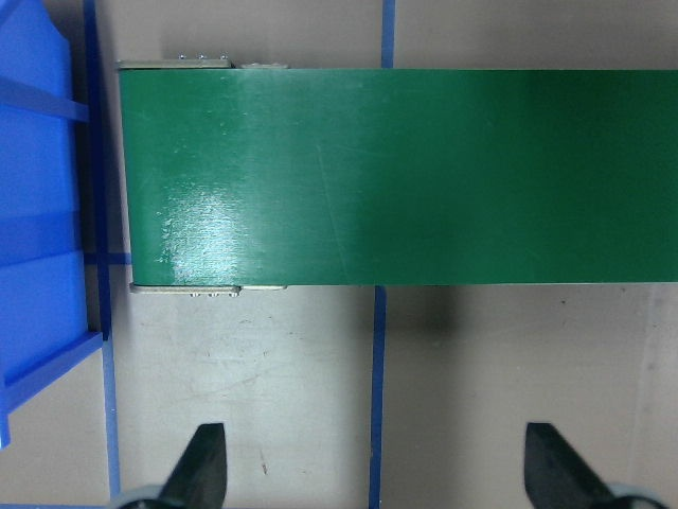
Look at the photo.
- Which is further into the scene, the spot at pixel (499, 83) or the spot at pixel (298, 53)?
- The spot at pixel (298, 53).
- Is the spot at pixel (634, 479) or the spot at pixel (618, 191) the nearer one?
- The spot at pixel (618, 191).
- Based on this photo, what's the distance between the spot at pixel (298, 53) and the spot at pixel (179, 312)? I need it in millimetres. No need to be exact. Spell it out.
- Two hundred forty-one millimetres.
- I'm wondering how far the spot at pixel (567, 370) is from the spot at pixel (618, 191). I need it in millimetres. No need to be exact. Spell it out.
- One hundred seventy-six millimetres.
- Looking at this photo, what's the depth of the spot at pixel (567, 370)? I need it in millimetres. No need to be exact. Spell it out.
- Four hundred forty-three millimetres.
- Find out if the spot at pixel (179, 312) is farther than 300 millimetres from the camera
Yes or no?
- Yes.
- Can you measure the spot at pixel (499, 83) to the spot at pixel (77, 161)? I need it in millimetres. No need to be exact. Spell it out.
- Three hundred thirty-seven millimetres.
